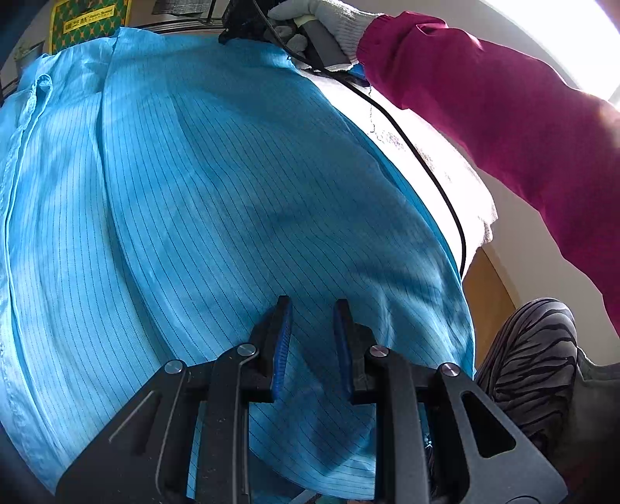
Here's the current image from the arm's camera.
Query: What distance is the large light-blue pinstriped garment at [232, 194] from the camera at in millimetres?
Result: 134 millimeters
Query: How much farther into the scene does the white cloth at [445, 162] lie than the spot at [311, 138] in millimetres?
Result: 183 millimeters
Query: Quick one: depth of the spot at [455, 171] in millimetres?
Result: 357 millimeters
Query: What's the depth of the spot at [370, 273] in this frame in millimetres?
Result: 132 millimeters
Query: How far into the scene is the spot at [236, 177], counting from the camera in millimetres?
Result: 140 millimeters
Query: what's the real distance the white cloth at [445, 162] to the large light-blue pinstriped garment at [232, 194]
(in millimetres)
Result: 376 millimeters
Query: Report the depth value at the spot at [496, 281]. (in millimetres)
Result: 882 millimeters
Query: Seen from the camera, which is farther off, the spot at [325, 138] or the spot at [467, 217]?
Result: The spot at [467, 217]
